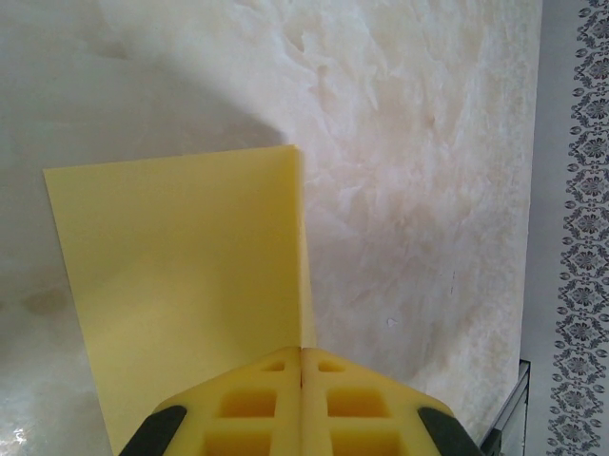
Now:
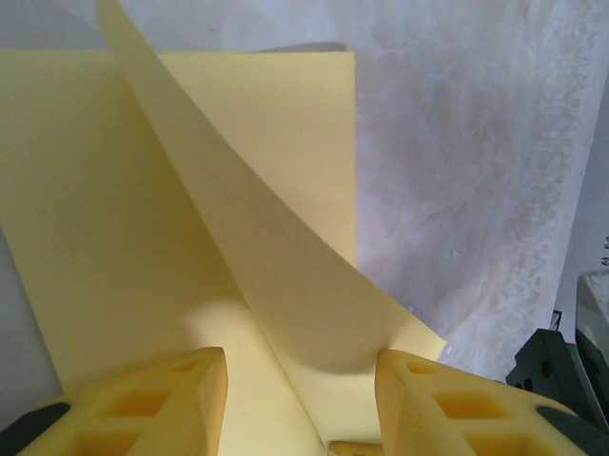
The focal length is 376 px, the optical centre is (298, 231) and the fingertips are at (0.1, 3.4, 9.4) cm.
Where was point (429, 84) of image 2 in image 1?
[345, 196]
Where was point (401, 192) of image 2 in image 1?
[328, 280]
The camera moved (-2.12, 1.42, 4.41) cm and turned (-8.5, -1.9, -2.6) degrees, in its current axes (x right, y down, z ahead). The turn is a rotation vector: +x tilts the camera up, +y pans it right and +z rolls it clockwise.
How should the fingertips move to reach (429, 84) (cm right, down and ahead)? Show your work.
In image 1: (345, 196)
Lens distortion: small
Without the rotation = (345, 196) rotated by (8.5, 1.9, 2.6) degrees = (362, 141)
Shift in x = 362 − 429 = -67 px
Pixels from centre = 362 − 298 = 64 px
Depth = (focal length × move right − pixels from centre × move ahead) / shift = (376 × (-2.12) − 64 × 4.41) / (-67) = (-797.12 − 282.24) / (-67) = -1079.36 / (-67) = 16.1 cm
Right of the camera = (x − centre x) × depth / focal length = (429 − 298) × 16.1 / 376 = 5.6 cm
Down from the camera = (y − centre y) × depth / focal length = (84 − 231) × 16.1 / 376 = -6.3 cm
Offset = (right, down, depth) − fingertips = (5.6, -6.3, 16.1) − (0.1, 3.4, 9.4) = (5.5, -9.7, 6.7) cm
If I closed now, would that point be between the fingertips? no
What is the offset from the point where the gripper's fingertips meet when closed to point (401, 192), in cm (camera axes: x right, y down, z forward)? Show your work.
In image 1: (328, 280)
Lens distortion: small
Without the rotation = (328, 280) rotated by (8.5, 1.9, 2.6) degrees = (339, 226)
Shift in x = 339 − 401 = -62 px
Pixels from centre = 339 − 298 = 41 px
Depth = (focal length × move right − pixels from centre × move ahead) / shift = (376 × (-2.12) − 41 × 4.41) / (-62) = (-797.12 − 180.81) / (-62) = -977.93 / (-62) = 15.8 cm
Right of the camera = (x − centre x) × depth / focal length = (401 − 298) × 15.8 / 376 = 4.3 cm
Down from the camera = (y − centre y) × depth / focal length = (192 − 231) × 15.8 / 376 = -1.6 cm
Offset = (right, down, depth) − fingertips = (4.3, -1.6, 15.8) − (0.1, 3.4, 9.4) = (4.2, -5.0, 6.4) cm
If I closed now, would that point be between the fingertips? no
